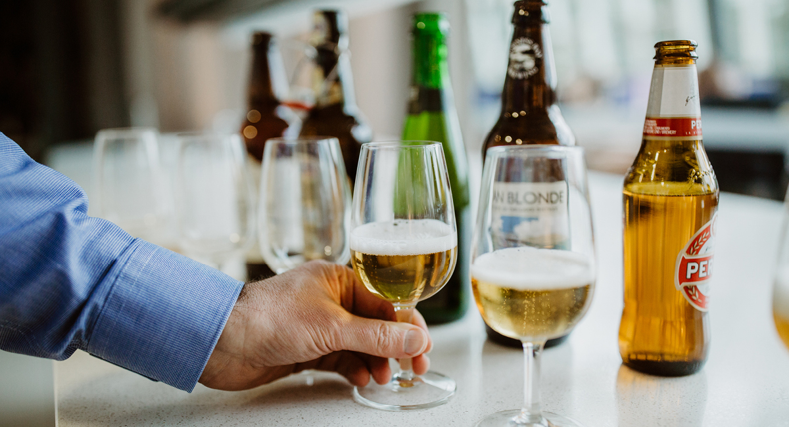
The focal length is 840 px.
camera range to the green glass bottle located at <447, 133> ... 694 mm.
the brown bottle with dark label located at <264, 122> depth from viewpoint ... 876 mm.
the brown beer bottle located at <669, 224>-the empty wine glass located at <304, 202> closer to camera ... The brown beer bottle.
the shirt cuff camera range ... 512 mm.
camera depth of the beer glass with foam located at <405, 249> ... 505 mm.
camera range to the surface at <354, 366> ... 558 mm.
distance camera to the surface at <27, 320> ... 496 mm.
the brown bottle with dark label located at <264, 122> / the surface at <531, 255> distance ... 477 mm.
